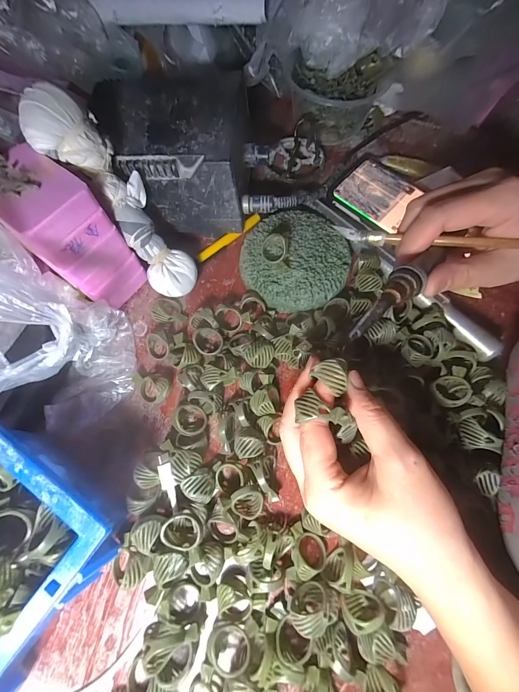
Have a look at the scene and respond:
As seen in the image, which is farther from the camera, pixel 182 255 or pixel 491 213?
pixel 182 255

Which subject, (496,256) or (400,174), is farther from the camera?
(400,174)

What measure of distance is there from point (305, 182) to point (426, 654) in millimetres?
422

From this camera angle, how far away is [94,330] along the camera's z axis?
0.26 meters

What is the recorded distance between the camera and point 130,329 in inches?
11.15

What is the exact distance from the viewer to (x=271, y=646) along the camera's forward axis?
0.640 feet

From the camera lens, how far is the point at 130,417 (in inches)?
10.17

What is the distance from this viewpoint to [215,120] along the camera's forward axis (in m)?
0.25

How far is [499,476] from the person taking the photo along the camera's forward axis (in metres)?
0.21

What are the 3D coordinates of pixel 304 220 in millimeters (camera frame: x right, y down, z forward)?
(45, -125, 299)

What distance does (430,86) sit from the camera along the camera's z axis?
1.207ft

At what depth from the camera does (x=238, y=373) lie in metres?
0.24

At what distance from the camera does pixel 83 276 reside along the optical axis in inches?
9.30

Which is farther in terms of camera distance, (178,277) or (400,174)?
(400,174)

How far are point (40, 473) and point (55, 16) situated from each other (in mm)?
405

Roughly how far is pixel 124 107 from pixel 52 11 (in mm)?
122

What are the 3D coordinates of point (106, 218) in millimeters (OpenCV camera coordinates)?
(-114, -95, 224)

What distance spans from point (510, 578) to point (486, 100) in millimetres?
476

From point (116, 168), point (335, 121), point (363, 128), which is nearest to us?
point (116, 168)

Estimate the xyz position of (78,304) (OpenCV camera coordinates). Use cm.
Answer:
(-15.8, -3.6, 26.2)

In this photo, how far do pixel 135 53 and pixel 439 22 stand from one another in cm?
32.9

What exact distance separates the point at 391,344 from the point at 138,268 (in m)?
0.24

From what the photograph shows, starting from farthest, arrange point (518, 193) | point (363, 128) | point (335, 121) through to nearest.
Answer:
point (363, 128), point (335, 121), point (518, 193)
